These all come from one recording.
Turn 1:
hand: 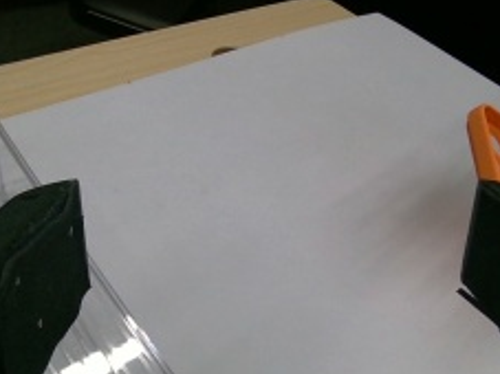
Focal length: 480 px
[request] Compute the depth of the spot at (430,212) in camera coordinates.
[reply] 0.398 m.
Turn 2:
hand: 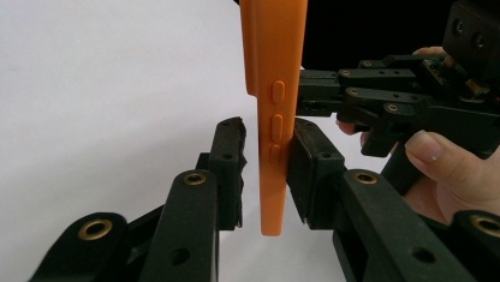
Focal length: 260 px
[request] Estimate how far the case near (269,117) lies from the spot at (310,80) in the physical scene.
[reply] 0.077 m.
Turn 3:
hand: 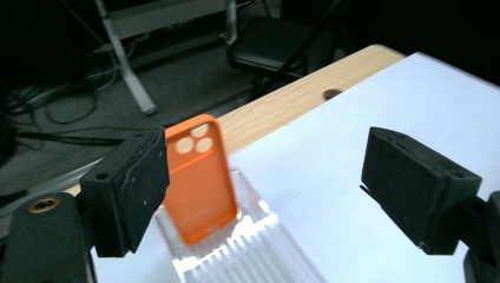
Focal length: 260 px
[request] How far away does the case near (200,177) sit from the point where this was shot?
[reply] 0.260 m.
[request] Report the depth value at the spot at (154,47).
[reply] 1.800 m.
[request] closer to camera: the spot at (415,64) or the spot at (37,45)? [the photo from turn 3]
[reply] The spot at (415,64).
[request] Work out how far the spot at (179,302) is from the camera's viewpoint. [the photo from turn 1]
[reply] 0.292 m.
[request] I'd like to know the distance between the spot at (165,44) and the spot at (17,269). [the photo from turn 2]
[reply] 0.275 m.
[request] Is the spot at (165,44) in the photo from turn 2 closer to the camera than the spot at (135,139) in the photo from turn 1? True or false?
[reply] True.
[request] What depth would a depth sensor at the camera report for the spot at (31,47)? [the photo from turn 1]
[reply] 1.516 m.
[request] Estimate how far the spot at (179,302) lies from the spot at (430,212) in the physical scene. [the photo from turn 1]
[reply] 0.227 m.
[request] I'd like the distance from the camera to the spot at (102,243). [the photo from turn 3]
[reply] 0.070 m.
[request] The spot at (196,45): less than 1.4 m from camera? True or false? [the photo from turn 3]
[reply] False.
